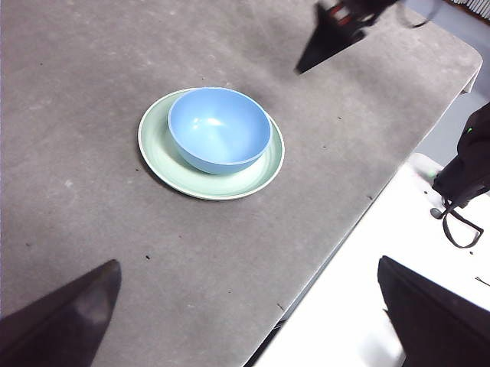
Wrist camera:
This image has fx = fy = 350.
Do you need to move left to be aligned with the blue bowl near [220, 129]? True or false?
true
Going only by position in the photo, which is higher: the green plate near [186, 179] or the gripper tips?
the green plate near [186, 179]
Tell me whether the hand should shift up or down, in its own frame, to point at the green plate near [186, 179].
down
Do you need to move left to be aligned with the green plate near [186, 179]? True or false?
true
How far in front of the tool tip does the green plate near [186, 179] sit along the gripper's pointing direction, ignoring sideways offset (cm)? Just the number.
31.9
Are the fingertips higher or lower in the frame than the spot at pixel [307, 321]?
higher
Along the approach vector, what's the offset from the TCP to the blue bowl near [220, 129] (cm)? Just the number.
40.6
